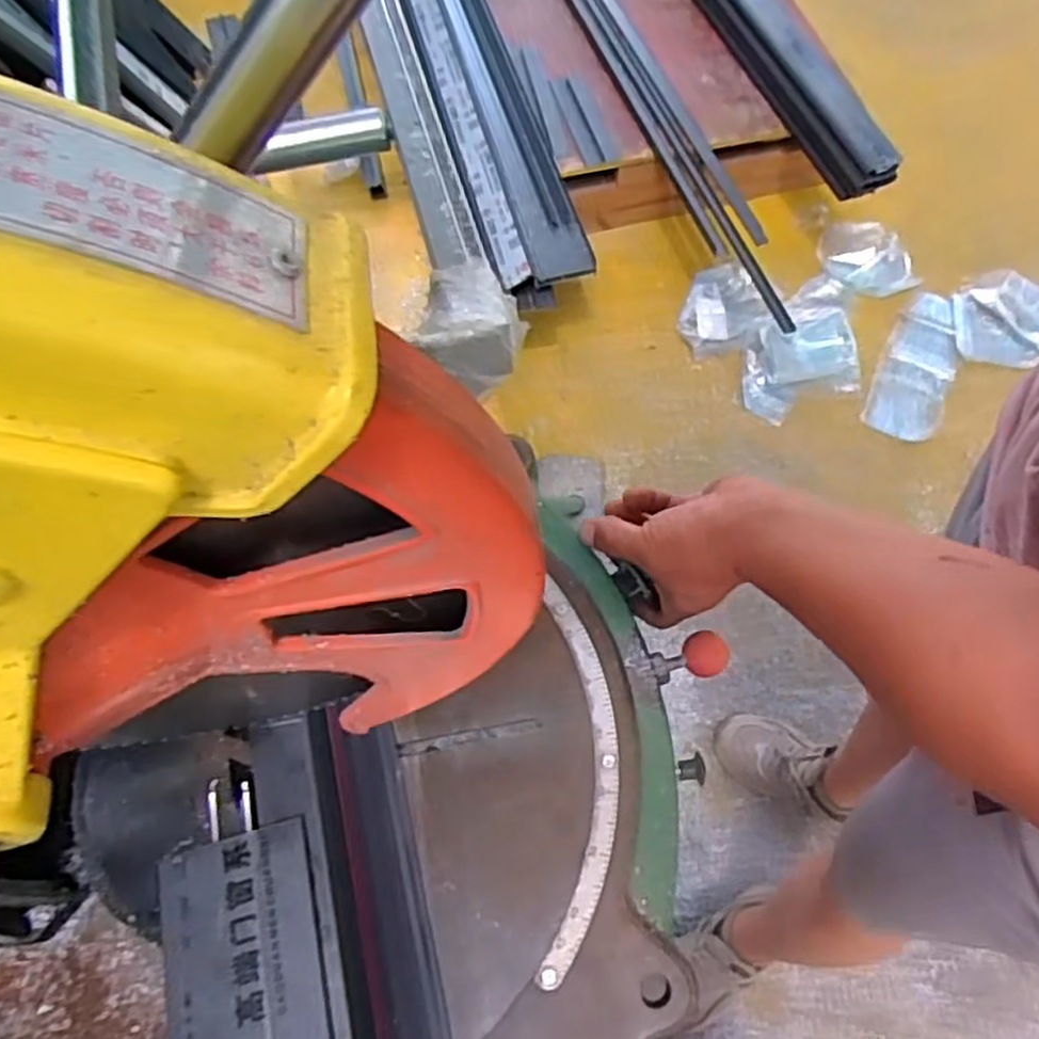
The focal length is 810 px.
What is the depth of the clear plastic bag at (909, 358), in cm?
157.4
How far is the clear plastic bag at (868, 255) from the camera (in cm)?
165.7
